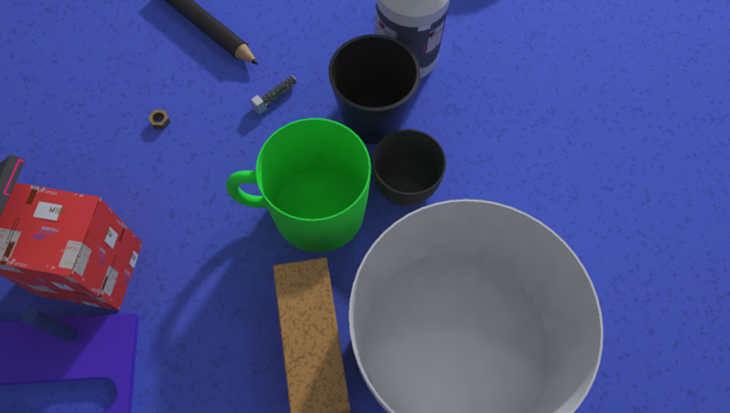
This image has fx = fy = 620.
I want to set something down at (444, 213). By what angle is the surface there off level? 87 deg.
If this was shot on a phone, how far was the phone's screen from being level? 23 deg.
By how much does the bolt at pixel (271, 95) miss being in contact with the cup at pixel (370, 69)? 5.1 centimetres.
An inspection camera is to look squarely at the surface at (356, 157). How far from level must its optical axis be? 2 deg.
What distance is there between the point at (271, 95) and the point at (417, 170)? 15.4 centimetres.
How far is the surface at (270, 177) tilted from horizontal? 87 deg.
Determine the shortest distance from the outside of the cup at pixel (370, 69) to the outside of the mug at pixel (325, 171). 2.3 centimetres.
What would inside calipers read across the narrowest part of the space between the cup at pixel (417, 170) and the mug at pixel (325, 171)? 0.8 centimetres.
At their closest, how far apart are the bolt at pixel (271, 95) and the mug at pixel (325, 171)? 6.9 centimetres.
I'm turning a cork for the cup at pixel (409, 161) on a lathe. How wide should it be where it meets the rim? 5.9 centimetres.
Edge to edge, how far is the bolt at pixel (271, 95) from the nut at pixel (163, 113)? 7.6 centimetres.
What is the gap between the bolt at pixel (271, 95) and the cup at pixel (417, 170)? 11.6 centimetres.
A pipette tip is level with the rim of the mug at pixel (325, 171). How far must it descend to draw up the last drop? 8.1 centimetres.
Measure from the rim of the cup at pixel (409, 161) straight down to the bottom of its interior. 4.3 centimetres.
